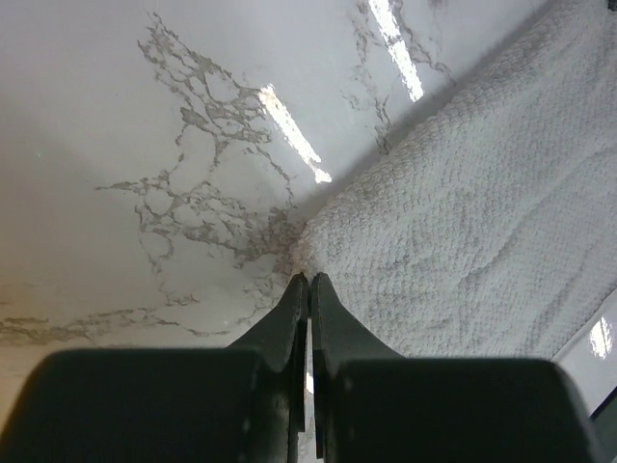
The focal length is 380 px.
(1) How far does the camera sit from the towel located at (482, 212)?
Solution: The depth is 19.6 centimeters.
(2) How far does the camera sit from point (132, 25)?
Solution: The depth is 11.2 centimeters.
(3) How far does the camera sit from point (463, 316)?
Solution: The depth is 21.4 centimeters.
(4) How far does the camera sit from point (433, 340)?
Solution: The depth is 20.9 centimeters.
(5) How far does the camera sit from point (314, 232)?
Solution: The depth is 16.0 centimeters.
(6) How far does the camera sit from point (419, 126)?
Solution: The depth is 16.9 centimeters.
